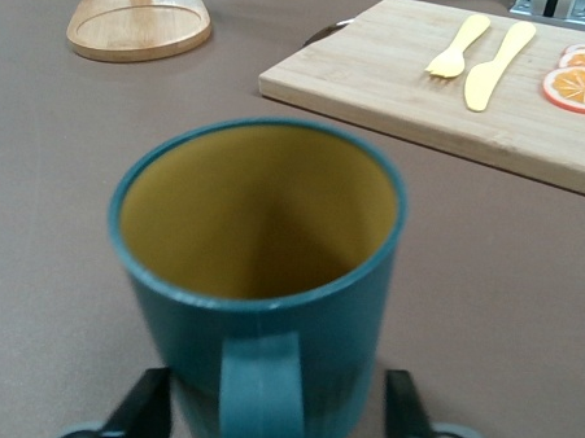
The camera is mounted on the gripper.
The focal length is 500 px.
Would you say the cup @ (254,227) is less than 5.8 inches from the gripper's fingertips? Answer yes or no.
yes

